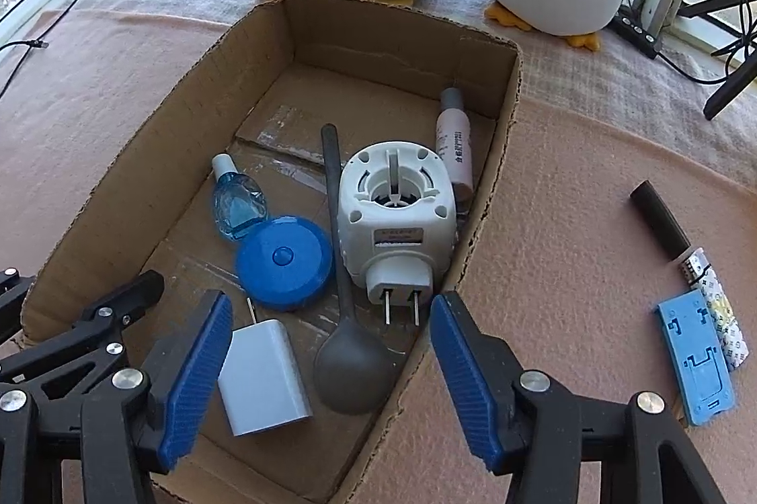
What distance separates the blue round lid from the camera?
roughly 205mm

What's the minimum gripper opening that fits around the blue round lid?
roughly 49mm

